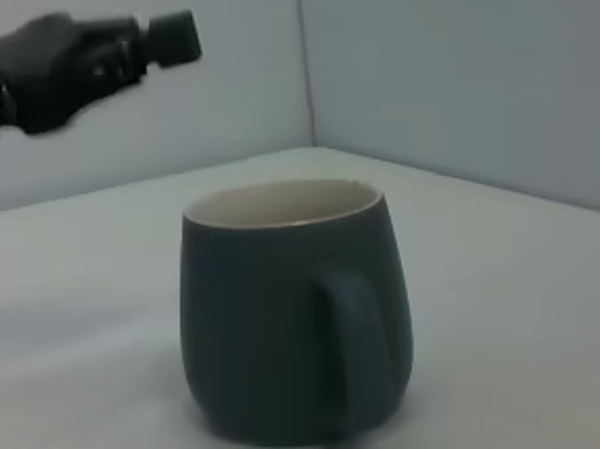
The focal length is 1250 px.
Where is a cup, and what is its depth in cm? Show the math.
Position in the image: (296, 338)
Opposite edges: (183, 319), (406, 308)
Span in pixels = √((406 - 183)² + (319 - 308)²) = 223 px
True span ≈ 8.9 cm
Depth = focal length × true span / span in pixels = 1250 × 8.9 / 223 = 49.9 cm
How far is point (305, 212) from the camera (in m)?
0.539
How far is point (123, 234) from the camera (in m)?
0.824
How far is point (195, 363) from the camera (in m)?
0.504
